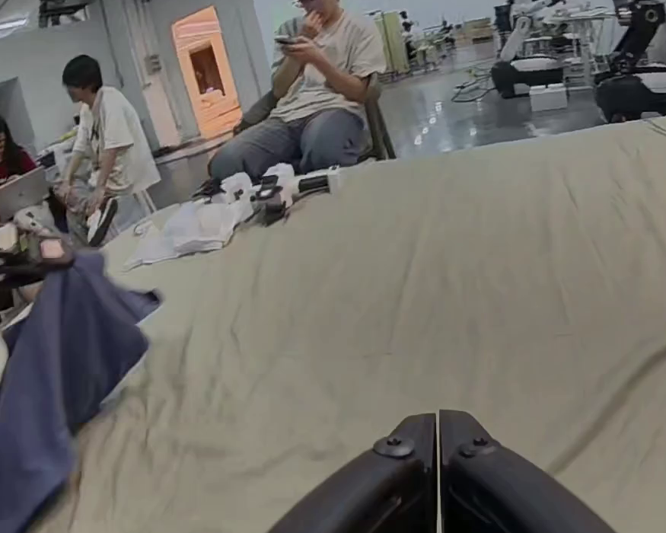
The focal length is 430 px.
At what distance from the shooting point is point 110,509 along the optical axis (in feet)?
1.287

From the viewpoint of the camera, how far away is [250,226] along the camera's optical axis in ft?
3.336

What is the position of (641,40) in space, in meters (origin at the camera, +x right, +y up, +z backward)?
(1.790, 1.371, -1.882)

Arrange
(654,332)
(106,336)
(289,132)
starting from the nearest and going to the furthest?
(654,332)
(106,336)
(289,132)

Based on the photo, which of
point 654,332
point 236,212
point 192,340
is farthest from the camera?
point 236,212

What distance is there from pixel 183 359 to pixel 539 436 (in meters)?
0.478

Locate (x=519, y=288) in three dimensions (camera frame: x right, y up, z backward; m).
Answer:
(0.226, -0.030, -0.494)

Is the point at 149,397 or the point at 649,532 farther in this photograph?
the point at 149,397

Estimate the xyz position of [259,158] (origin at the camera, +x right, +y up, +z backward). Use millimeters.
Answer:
(-269, 369, -1493)

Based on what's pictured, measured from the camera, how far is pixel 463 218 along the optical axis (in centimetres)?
71.0

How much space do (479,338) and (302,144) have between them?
1225 mm

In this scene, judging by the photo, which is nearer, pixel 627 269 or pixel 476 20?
pixel 627 269

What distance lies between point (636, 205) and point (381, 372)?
1.571 ft

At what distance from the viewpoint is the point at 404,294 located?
573 mm

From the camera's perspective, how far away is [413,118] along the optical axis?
4.167 m

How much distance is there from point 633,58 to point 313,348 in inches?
105.74

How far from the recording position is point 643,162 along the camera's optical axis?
0.669 meters

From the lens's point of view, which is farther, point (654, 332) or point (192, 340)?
point (192, 340)

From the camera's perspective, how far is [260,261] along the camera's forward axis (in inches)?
32.21

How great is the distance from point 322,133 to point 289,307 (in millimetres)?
879

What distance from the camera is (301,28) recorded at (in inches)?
64.72

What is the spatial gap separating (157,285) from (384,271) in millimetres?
514

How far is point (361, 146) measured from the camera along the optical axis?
1.464 metres
